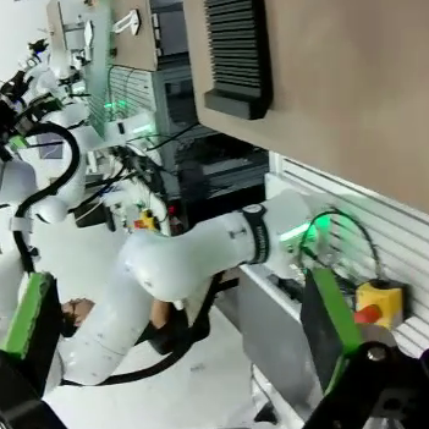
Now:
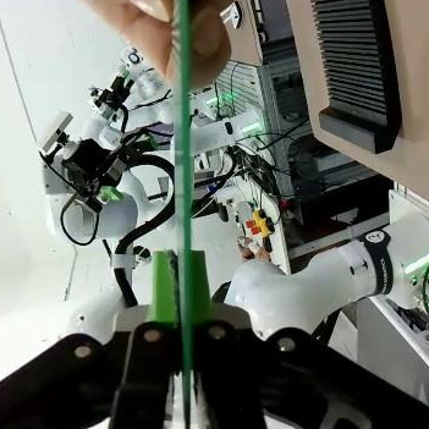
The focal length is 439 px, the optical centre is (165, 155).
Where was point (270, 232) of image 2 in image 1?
[157, 229]
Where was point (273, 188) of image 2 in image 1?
[160, 188]
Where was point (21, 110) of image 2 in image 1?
out of view
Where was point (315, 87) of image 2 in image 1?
[202, 71]
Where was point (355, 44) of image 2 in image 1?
[237, 30]
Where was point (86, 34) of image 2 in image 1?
out of view
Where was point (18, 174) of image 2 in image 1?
out of view
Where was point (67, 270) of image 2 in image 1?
out of view
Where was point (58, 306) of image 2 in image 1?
out of view
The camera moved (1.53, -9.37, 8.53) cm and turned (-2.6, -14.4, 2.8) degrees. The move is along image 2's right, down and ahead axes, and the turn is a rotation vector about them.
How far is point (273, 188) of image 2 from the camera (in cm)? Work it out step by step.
Same point in image 1: (160, 188)
Lens distortion: small
Without the rotation = (160, 188) rotated by (2.6, 14.4, -2.8) degrees = (273, 166)
Disparity in y = 166 − 188 = -22 px
Pixels from centre = 166 − 155 = 11 px
Depth = (focal length × move down − pixels from centre × move ahead) ÷ disparity = (439 × (-9.37) − 11 × 8.53) ÷ (-22) = (-4113.43 − 93.83) ÷ (-22) = -4207.26 ÷ (-22) = 191.2 cm
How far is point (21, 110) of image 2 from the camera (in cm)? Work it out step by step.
Same point in image 1: out of view, so can't triangulate
Depth ≈ 499.1 cm
